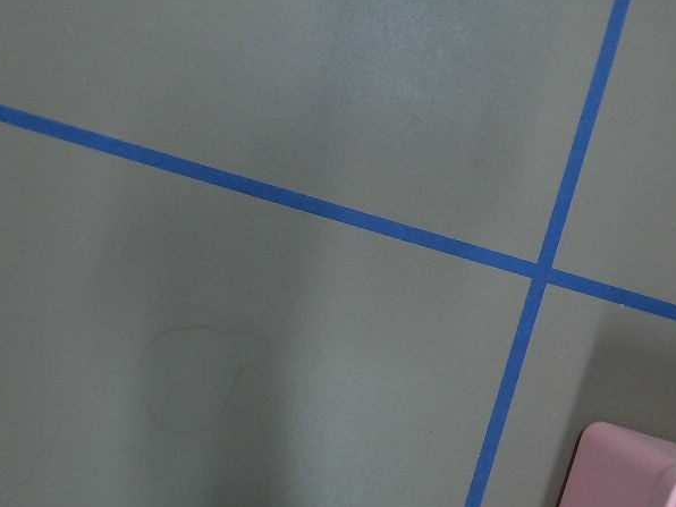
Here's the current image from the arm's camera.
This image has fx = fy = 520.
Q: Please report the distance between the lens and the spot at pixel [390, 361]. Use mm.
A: 332 millimetres
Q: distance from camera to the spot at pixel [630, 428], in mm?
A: 335 millimetres
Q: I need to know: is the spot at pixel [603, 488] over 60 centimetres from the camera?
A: No
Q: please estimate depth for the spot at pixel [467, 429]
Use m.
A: 0.334 metres
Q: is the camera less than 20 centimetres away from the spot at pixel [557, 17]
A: No
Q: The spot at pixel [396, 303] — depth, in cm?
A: 33.2 centimetres
